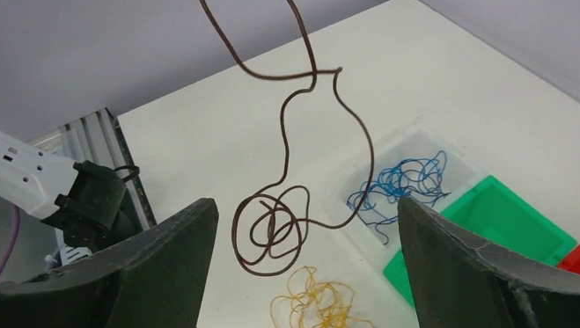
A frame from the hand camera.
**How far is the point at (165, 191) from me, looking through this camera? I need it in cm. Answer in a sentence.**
The point at (165, 191) sits 62.0 centimeters from the camera.

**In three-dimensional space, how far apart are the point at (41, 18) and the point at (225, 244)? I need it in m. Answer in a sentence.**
distance from the point at (41, 18) to the point at (225, 244) is roughly 0.460 meters

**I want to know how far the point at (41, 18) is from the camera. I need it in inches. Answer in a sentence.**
The distance from the camera to the point at (41, 18) is 24.1 inches.

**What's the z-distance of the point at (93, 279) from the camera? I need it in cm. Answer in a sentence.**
From the viewpoint of this photo, the point at (93, 279) is 7.3 centimeters away.

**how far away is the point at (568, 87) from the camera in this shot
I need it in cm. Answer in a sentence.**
Looking through the camera, the point at (568, 87) is about 64.3 centimeters away.

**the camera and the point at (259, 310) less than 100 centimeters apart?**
yes

